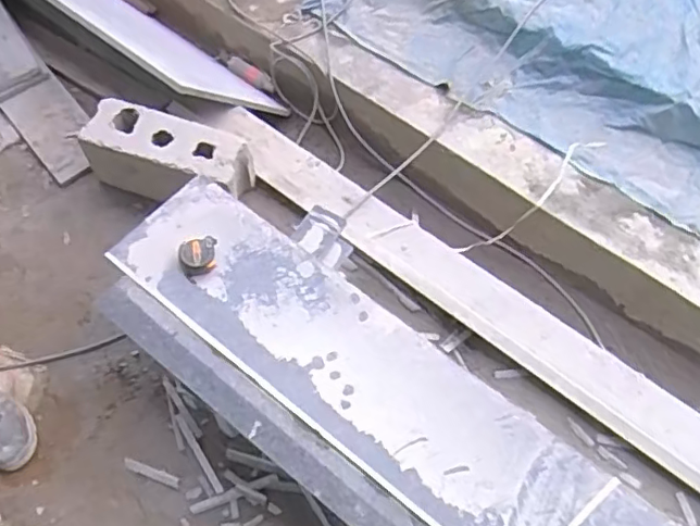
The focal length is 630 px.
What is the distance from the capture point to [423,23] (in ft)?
6.565

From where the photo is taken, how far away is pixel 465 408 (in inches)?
44.85

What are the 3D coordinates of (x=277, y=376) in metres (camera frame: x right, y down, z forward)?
(-0.133, 0.210, 1.157)

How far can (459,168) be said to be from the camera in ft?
5.843

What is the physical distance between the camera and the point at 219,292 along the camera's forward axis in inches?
48.13

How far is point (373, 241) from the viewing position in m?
1.536

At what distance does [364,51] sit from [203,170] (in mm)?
755

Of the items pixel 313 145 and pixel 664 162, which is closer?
pixel 664 162

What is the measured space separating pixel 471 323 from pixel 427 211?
42.1cm

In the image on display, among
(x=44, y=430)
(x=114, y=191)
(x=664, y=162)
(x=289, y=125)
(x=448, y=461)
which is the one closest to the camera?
(x=448, y=461)

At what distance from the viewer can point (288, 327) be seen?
3.941 ft

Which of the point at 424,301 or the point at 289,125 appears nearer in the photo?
the point at 424,301

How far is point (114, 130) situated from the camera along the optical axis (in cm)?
147.2

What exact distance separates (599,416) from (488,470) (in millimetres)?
441

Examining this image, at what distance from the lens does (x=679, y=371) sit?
5.575 feet

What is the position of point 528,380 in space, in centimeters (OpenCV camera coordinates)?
(41.4, 27.3, 145.4)

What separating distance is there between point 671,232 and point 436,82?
782mm

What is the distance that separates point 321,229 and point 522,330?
1.747 ft

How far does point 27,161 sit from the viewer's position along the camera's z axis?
1.654 metres

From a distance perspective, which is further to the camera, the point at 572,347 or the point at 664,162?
the point at 664,162

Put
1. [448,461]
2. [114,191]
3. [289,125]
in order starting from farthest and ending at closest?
[289,125] → [114,191] → [448,461]

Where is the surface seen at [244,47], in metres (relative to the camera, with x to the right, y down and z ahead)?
(-0.332, -0.677, 1.968)

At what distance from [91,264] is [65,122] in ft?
1.483
